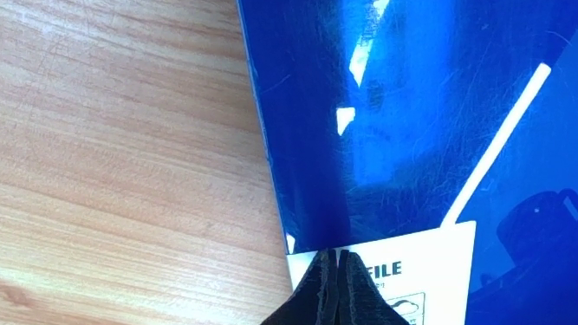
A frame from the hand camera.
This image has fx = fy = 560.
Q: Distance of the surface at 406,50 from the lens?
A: 13.2 cm
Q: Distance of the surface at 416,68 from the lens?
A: 13.5 cm
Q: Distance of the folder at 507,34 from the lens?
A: 13.3 cm
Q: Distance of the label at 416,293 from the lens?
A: 17.1 cm
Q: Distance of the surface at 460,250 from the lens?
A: 17.1 cm
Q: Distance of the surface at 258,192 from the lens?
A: 16.0 cm
